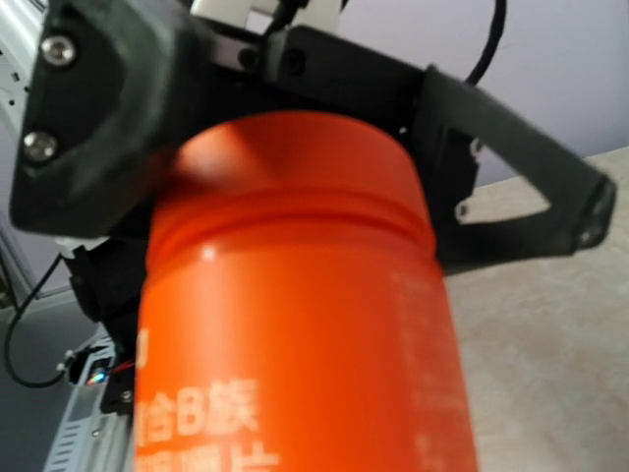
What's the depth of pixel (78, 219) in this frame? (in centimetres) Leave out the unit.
8.6

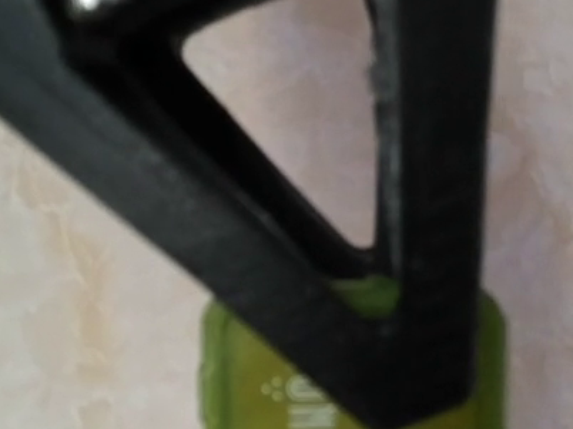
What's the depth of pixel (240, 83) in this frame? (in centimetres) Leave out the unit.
27.6

